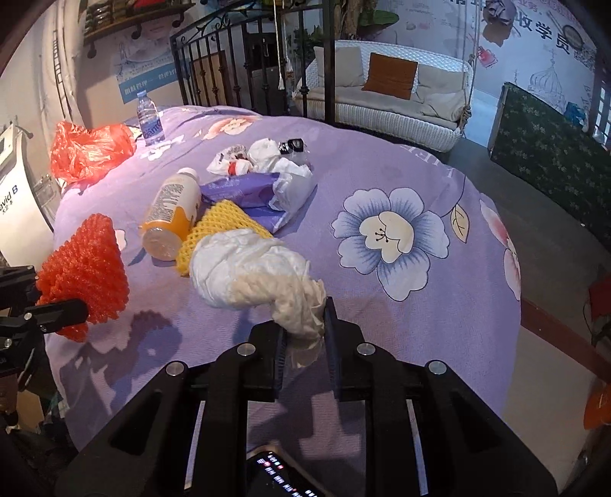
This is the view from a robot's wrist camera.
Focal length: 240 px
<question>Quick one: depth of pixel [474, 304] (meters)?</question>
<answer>0.168 meters</answer>
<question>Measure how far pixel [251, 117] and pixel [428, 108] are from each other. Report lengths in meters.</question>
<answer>1.056 meters</answer>
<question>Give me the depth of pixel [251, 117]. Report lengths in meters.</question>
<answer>0.488 meters</answer>
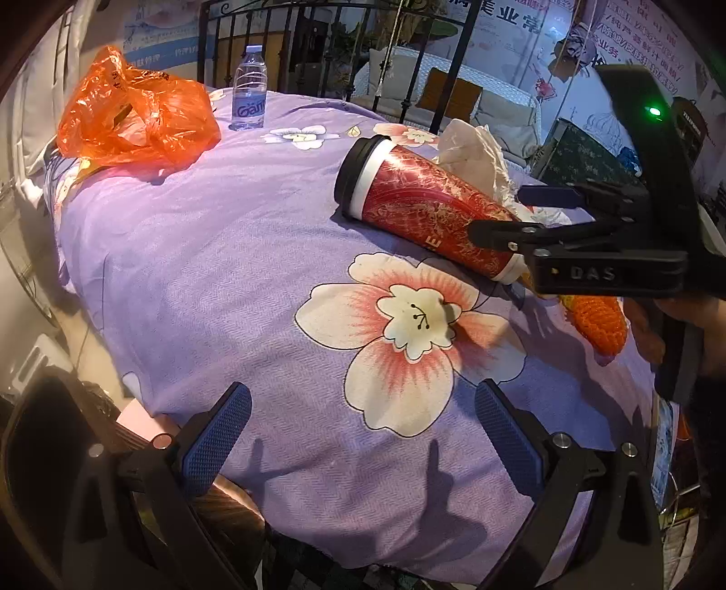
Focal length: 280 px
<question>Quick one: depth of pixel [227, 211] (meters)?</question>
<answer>0.232 meters</answer>
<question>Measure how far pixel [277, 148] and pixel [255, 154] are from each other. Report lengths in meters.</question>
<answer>0.039 meters</answer>
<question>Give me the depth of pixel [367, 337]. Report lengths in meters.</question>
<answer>0.172 meters</answer>
